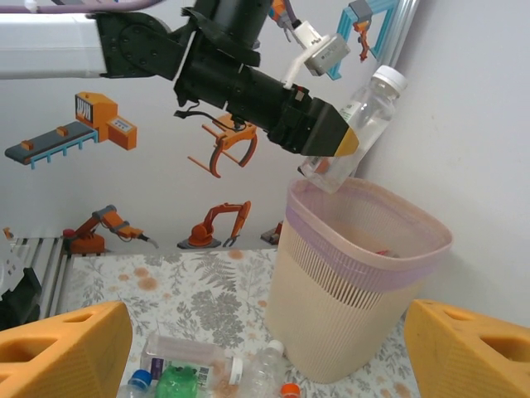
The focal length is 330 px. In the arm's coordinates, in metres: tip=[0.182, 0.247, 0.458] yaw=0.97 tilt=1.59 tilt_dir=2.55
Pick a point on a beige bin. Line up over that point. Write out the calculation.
Beige bin: at (359, 249)
Where the gripper would land: below the picture
Error right in the picture ≈ 0.160 m
Error up in the picture ≈ 0.290 m
Picture right, in the arm's axes = (cos(yaw), sin(yaw)) = (cos(0.97), sin(0.97)) = (0.565, 0.825)
Picture up, in the arm's axes = (-sin(yaw), cos(yaw)) = (-0.825, 0.565)
Move = error right · picture right + error up · picture up = 0.160 · (0.565, 0.825) + 0.290 · (-0.825, 0.565) = (-0.149, 0.296) m
Target = tip + move = (0.182, 0.247) + (-0.149, 0.296) = (0.033, 0.543) m
Distance to move = √((-0.149)² + 0.296²) = 0.331 m
Lined up before moving (within 0.02 m)? 0.331 ≥ 0.02, so no
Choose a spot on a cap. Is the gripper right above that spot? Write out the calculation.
Cap: at (385, 74)
Where the gripper would land: below the picture
Error right in the picture ≈ 0.124 m
Error up in the picture ≈ 0.331 m
Picture right, in the arm's axes = (cos(yaw), sin(yaw)) = (cos(0.97), sin(0.97)) = (0.565, 0.825)
Picture up, in the arm's axes = (-sin(yaw), cos(yaw)) = (-0.825, 0.565)
Move = error right · picture right + error up · picture up = 0.124 · (0.565, 0.825) + 0.331 · (-0.825, 0.565) = (-0.203, 0.289) m
Target = tip + move = (0.182, 0.247) + (-0.203, 0.289) = (-0.021, 0.536) m
Distance to move = √((-0.203)² + 0.289²) = 0.353 m
Lined up (within 0.02 m)? 0.353 ≥ 0.02, so no
